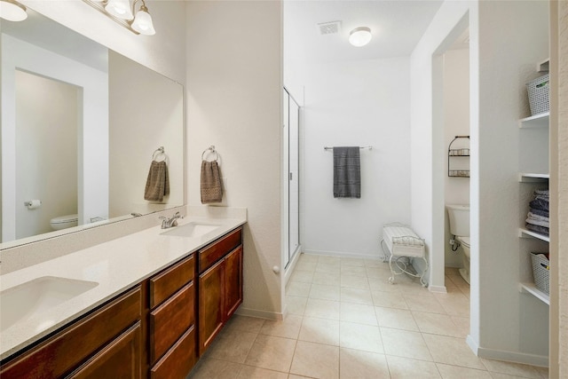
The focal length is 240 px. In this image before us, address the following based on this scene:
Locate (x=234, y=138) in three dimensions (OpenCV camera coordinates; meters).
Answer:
(-0.41, -0.42, 2.04)

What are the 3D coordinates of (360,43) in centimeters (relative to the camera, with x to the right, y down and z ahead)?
(83, -157, 263)

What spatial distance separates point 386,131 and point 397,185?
74cm

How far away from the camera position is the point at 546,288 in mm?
1382

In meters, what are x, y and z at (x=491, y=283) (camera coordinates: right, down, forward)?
(1.34, 0.61, 1.58)

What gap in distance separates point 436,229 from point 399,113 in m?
1.62

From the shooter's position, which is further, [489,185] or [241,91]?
[241,91]

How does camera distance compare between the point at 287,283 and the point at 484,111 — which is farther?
the point at 287,283

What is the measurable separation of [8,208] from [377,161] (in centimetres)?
340

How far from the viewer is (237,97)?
2023mm

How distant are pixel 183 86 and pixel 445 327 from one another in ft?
9.57

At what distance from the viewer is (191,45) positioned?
2117 mm

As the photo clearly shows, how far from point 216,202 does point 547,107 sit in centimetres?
222

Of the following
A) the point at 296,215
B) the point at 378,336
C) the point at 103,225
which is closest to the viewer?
the point at 103,225

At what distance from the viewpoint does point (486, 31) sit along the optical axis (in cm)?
155

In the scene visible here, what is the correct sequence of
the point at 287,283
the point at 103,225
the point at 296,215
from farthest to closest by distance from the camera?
the point at 296,215 → the point at 287,283 → the point at 103,225

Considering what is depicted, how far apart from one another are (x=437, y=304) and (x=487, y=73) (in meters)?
1.94

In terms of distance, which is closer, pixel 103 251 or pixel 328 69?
pixel 103 251

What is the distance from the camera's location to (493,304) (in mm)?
1576

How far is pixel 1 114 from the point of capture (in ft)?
3.33

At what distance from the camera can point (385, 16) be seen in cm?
240

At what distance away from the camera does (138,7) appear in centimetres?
166

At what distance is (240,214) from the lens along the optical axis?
2049 mm
